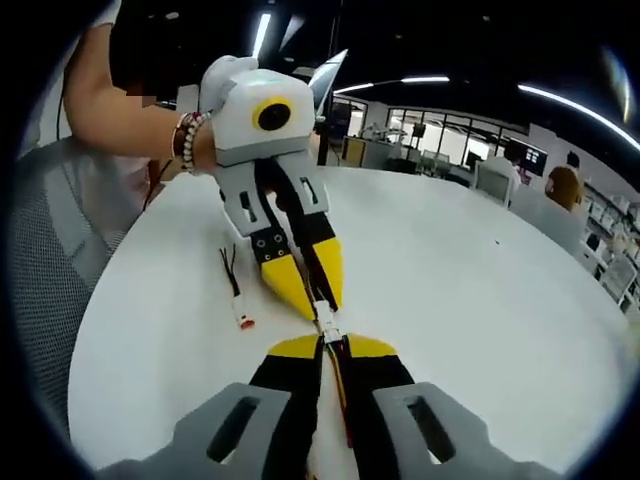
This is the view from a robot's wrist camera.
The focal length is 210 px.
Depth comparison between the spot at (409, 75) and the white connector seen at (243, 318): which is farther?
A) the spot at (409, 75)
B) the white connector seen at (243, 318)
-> A
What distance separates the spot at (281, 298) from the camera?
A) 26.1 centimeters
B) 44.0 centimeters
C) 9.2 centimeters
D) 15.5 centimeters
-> D
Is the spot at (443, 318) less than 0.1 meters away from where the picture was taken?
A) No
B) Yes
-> A
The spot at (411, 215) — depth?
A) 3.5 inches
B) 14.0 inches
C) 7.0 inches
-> B
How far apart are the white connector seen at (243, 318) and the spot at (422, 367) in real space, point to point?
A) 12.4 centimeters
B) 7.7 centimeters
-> A
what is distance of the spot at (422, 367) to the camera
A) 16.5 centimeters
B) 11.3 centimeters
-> B
